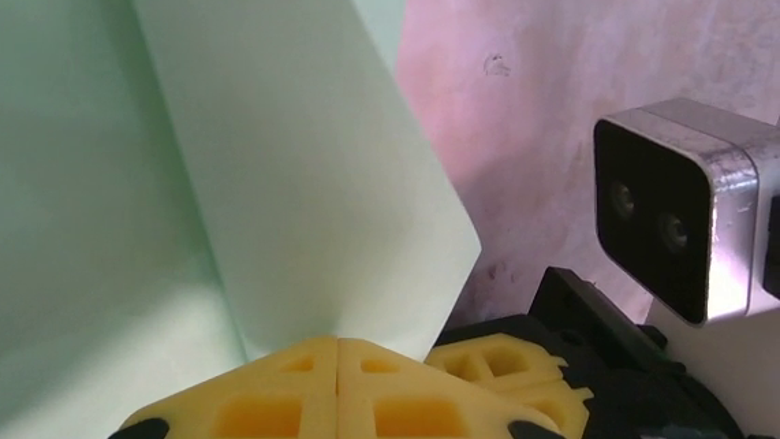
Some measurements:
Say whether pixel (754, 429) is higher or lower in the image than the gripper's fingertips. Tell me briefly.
Pixel (754, 429) is lower in the image.
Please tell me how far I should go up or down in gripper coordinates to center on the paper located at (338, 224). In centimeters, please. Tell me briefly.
Move the gripper 2.4 cm up.
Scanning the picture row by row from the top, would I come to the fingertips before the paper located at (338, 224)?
No.
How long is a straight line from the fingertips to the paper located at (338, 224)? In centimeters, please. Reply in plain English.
Straight-line range from the fingertips to the paper located at (338, 224): 2.5 cm.
